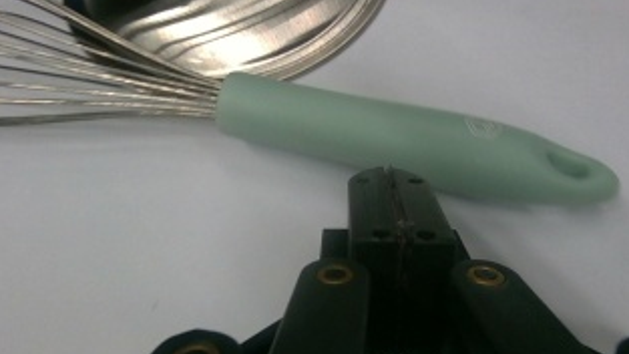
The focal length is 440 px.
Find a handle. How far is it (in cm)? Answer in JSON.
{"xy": [398, 135], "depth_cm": 12.7}
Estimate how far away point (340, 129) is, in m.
0.137
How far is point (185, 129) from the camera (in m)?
0.162
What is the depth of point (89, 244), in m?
0.147
